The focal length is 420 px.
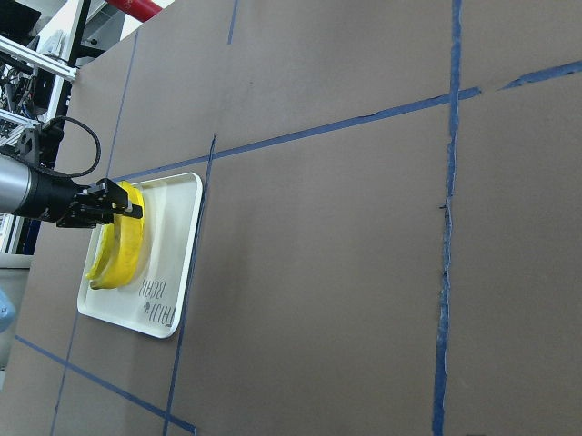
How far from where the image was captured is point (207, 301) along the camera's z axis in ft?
1.991

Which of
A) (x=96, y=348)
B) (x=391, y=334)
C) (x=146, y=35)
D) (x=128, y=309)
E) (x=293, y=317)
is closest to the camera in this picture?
(x=391, y=334)

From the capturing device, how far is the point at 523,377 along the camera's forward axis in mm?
321

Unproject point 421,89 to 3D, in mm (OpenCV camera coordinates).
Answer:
(136, -134, 442)

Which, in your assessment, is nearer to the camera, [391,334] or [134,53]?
[391,334]

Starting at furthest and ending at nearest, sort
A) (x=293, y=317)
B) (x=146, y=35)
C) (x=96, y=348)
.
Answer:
(x=146, y=35) > (x=96, y=348) > (x=293, y=317)

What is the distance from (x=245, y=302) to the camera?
554 millimetres

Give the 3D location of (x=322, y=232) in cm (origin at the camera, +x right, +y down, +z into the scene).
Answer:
(3.5, 1.8, 49.0)

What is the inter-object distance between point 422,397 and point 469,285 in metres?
0.107

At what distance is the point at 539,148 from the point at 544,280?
0.359 feet

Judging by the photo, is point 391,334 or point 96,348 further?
point 96,348

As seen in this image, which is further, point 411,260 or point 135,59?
point 135,59

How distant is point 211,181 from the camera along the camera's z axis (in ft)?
2.200

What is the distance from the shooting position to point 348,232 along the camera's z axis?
46.4 centimetres

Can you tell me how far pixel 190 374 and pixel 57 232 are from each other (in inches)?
28.08

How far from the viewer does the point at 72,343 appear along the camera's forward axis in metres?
0.883

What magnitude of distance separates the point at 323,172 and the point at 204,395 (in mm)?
339

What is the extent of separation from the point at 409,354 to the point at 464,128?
8.60 inches

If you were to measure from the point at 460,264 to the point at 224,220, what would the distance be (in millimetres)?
358

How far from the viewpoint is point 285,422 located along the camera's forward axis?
46.3cm

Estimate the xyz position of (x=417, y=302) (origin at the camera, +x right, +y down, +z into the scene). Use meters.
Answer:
(0.117, 0.080, 0.392)

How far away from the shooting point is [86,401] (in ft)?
2.562

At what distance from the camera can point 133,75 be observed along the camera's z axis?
0.994 m
